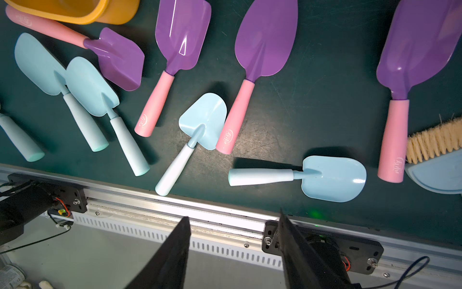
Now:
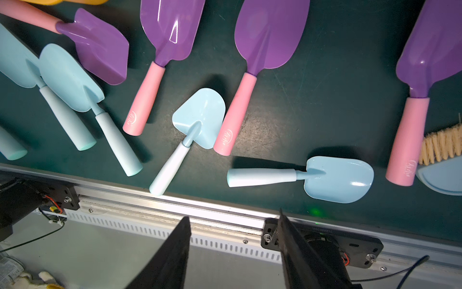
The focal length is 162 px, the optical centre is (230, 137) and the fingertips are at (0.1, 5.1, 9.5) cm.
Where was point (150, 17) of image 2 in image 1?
[163, 34]
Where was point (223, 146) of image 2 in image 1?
[224, 145]
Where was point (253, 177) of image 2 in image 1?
[252, 177]
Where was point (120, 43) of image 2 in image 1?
[137, 56]
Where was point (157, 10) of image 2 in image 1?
[169, 27]
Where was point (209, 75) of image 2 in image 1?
[212, 82]
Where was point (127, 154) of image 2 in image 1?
[136, 155]
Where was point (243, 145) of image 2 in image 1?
[244, 147]
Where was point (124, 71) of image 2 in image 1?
[138, 79]
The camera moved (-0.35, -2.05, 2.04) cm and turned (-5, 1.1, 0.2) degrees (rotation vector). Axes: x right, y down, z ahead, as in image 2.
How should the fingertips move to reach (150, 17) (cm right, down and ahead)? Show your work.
Match in image 1: (163, 34)
Lens distortion: small
Corrected for the turn = (163, 34) rotated by (5, -1.1, -0.2) degrees = (155, 12)
Disparity in x = 155 - 150 = 5 px, too small to triangulate
Depth ~ 18.7 cm
Right of the camera ~ -9.4 cm
Down from the camera ~ -12.8 cm
Offset = (right, down, depth) - fingertips = (-9.4, -12.8, 18.7) - (0.1, 5.1, 9.5) = (-9.5, -17.9, 9.2) cm
Would closing now pinch that exact spot? no
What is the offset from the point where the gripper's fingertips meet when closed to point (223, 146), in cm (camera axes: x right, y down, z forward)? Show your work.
Match in image 1: (224, 145)
Lens distortion: small
Corrected for the turn = (224, 145) rotated by (5, -1.1, -0.2) degrees = (221, 131)
Disparity in y = 131 - 146 = -15 px
Pixels from centre = 131 - 137 = -6 px
Depth = (focal length * move down - pixels from centre * move ahead) / disparity = (162 * (-2.05) - (-6) * 2.04) / (-15) = (-332.1 - (-12.24)) / (-15) = -319.86 / (-15) = 21.3 cm
Right of the camera = (x - centre x) * depth / focal length = (223 - 230) * 21.3 / 162 = -0.9 cm
Down from the camera = (y - centre y) * depth / focal length = (146 - 137) * 21.3 / 162 = 1.2 cm
Offset = (right, down, depth) - fingertips = (-0.9, 1.2, 21.3) - (0.1, 5.1, 9.5) = (-1.0, -3.9, 11.8) cm
Would closing now pinch that exact spot? no
